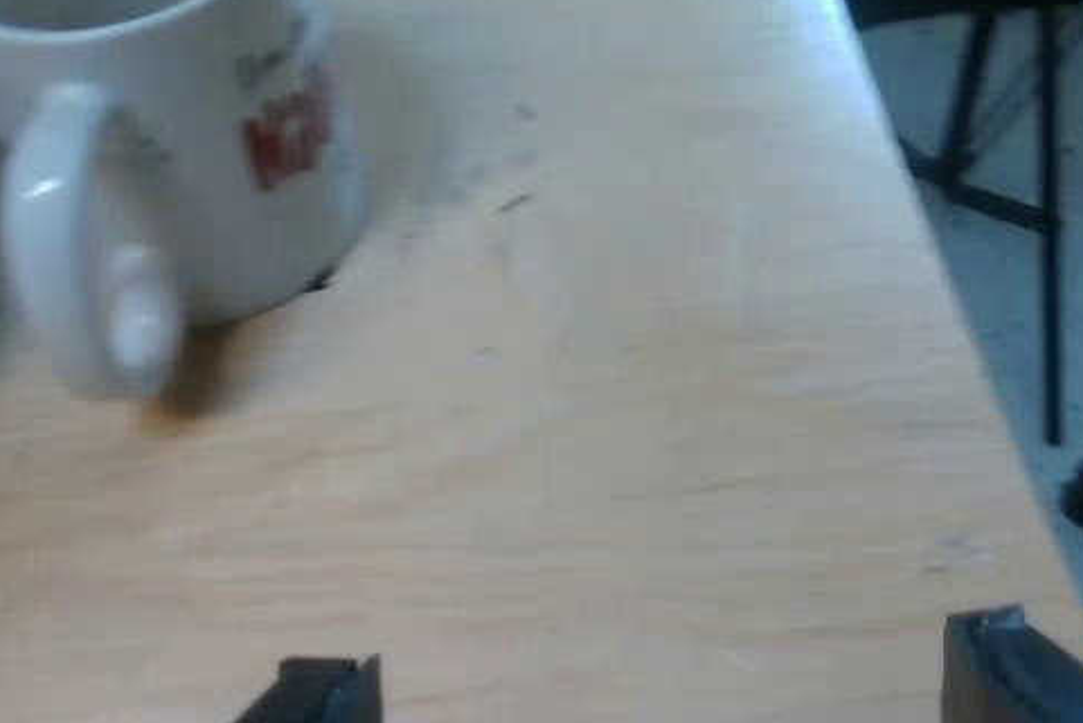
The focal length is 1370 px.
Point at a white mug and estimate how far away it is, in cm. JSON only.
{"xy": [149, 97], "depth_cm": 29.7}
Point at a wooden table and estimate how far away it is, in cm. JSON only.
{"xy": [636, 489], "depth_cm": 32.8}
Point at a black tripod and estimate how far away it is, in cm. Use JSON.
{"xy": [1050, 109], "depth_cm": 119.2}
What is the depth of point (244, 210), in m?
0.333
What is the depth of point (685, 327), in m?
0.356
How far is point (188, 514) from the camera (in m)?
0.327
